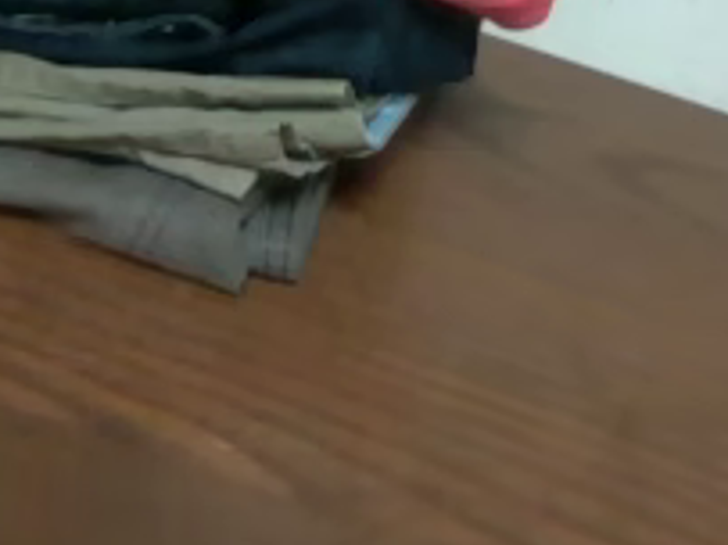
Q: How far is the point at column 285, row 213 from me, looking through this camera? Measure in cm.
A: Measured from the camera, the point at column 285, row 213 is 40.1 centimetres away.
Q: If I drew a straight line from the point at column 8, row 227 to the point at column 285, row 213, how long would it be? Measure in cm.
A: From the point at column 8, row 227 to the point at column 285, row 213 it is 9.0 centimetres.
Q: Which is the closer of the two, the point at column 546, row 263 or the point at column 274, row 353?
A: Of the point at column 546, row 263 and the point at column 274, row 353, the lower depth value goes to the point at column 274, row 353.
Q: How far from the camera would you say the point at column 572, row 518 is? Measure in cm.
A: The point at column 572, row 518 is at a depth of 34.4 centimetres.
